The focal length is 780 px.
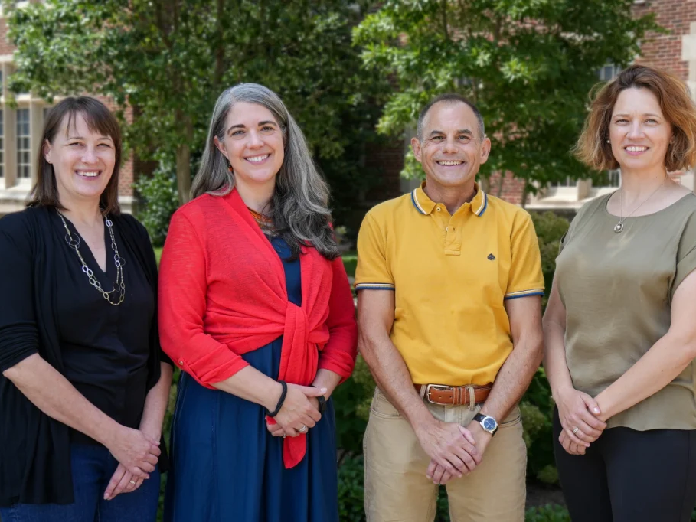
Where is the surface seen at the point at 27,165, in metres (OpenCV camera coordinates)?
(-8.72, -2.59, 21.29)

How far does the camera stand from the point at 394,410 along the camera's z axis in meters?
2.95

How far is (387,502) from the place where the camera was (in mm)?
2931

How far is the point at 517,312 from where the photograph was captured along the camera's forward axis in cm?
290

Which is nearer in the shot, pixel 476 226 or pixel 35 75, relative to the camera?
pixel 476 226

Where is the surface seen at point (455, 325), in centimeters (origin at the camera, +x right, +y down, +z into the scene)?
(39, 24, 283)

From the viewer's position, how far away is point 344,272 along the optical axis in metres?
3.03

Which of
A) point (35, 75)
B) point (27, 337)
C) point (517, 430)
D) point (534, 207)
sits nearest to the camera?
point (27, 337)

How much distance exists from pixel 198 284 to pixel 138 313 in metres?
0.22

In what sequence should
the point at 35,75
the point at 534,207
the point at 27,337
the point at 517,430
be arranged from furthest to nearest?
the point at 534,207 > the point at 35,75 > the point at 517,430 > the point at 27,337

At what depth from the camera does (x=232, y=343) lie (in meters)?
2.68

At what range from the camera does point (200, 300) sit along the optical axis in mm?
2664

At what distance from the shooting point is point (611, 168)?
9.43ft

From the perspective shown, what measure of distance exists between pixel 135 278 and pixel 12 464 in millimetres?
701

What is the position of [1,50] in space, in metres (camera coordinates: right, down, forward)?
(-9.01, -5.47, 20.39)

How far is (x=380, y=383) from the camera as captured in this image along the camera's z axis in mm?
2901

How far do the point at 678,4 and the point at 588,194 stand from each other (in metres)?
3.79

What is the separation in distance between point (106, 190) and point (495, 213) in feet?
4.72

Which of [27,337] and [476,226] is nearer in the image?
[27,337]

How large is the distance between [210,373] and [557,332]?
1.26 metres

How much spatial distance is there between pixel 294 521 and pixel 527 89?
8046 millimetres

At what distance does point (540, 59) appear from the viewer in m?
9.32

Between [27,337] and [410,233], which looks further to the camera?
[410,233]
